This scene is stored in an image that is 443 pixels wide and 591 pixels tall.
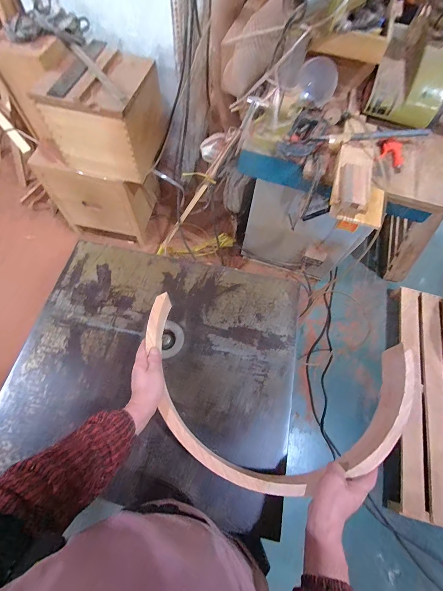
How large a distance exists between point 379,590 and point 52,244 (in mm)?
2481

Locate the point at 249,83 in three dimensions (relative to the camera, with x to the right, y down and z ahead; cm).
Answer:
(8.8, -66.8, 85.0)

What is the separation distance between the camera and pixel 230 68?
2.970 feet

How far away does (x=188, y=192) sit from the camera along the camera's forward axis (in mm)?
1846

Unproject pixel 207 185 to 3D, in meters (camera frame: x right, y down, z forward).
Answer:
(-0.060, -0.477, 1.173)

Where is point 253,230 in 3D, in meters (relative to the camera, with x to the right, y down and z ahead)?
(0.167, -0.343, 1.416)

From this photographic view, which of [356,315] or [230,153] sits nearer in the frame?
[230,153]

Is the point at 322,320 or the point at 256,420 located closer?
the point at 256,420

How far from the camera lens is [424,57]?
832 mm

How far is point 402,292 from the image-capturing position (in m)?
1.573

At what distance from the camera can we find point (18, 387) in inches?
23.64

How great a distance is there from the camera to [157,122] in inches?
45.05

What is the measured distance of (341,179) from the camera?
76.0cm

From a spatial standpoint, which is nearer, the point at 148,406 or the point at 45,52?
the point at 148,406

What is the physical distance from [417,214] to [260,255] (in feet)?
2.640

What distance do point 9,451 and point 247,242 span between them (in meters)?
1.276

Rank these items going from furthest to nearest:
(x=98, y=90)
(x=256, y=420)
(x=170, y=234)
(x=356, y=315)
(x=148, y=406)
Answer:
(x=356, y=315), (x=170, y=234), (x=98, y=90), (x=256, y=420), (x=148, y=406)

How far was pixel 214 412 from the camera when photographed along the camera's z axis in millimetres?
606

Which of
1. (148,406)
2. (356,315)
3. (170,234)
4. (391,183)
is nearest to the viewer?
(148,406)

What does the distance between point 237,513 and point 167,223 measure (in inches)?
59.79

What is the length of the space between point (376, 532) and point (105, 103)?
2.111 metres

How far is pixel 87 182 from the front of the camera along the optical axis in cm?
132.2

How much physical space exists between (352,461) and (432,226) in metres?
1.238
